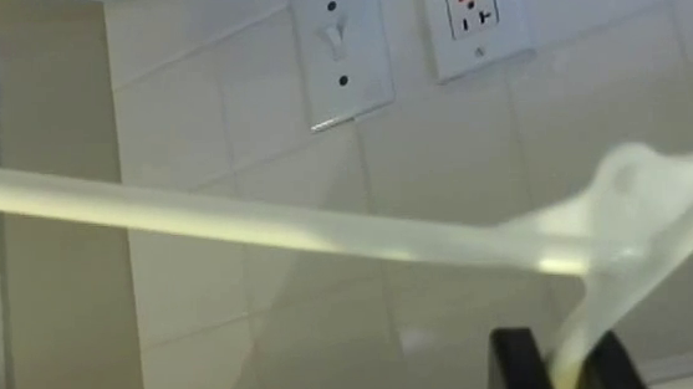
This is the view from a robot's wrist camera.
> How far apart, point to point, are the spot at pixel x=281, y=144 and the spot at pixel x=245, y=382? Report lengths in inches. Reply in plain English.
From the spot at pixel x=281, y=144 to the spot at pixel x=245, y=382 it is 6.9 inches.
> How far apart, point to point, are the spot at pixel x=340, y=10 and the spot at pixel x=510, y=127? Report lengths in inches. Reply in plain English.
From the spot at pixel x=340, y=10 to the spot at pixel x=510, y=127 it is 6.6 inches.
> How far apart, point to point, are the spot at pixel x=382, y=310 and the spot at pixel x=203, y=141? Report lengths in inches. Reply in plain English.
From the spot at pixel x=382, y=310 to the spot at pixel x=203, y=141 it is 8.3 inches.
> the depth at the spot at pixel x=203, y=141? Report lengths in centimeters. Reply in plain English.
Looking through the camera, the spot at pixel x=203, y=141 is about 72.1 centimeters away.
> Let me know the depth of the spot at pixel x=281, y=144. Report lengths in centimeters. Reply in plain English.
The spot at pixel x=281, y=144 is at a depth of 68.0 centimeters.
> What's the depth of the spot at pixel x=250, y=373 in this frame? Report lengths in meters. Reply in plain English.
Looking through the camera, the spot at pixel x=250, y=373 is about 0.655 meters away.
